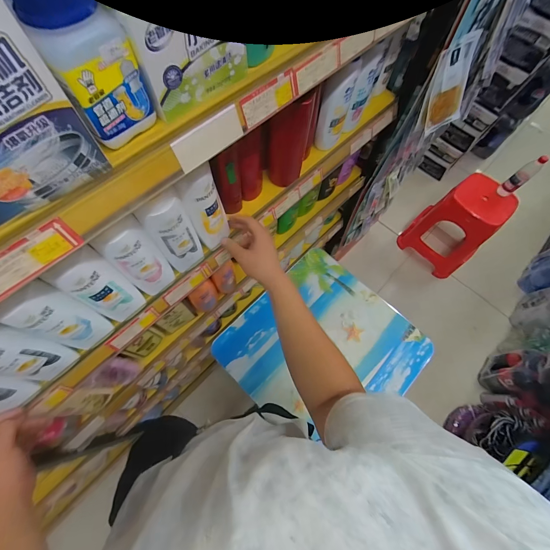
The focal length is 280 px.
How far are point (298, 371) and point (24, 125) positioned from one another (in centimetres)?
43.9

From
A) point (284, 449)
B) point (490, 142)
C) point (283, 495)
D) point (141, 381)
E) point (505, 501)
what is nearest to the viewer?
point (505, 501)

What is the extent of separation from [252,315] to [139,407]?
47.9cm

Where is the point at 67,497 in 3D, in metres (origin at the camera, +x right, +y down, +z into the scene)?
(-0.790, 0.849, 1.076)

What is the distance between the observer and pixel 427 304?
172.8cm

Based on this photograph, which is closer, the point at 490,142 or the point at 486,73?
the point at 486,73

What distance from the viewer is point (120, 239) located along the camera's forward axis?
0.361 meters

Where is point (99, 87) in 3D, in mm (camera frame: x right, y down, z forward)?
(-149, -159, 240)

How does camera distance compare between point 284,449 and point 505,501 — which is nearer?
point 505,501

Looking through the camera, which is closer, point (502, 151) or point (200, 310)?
point (200, 310)

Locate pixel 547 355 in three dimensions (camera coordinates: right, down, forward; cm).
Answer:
(114.0, 33.8, 118.1)

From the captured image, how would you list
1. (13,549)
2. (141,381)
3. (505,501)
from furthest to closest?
(141,381)
(13,549)
(505,501)

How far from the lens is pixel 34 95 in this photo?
0.204 m

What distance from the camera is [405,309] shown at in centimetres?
178.6

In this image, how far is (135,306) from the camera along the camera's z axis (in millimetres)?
490

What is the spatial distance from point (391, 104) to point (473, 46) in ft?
0.622

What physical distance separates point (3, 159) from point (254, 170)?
38.4cm

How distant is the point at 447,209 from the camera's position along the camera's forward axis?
1.463 m

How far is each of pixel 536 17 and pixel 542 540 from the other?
1723 mm

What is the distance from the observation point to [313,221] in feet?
3.060

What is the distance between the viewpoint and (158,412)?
123.0 centimetres

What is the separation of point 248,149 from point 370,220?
1024 mm

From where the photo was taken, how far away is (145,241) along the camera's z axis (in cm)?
40.0
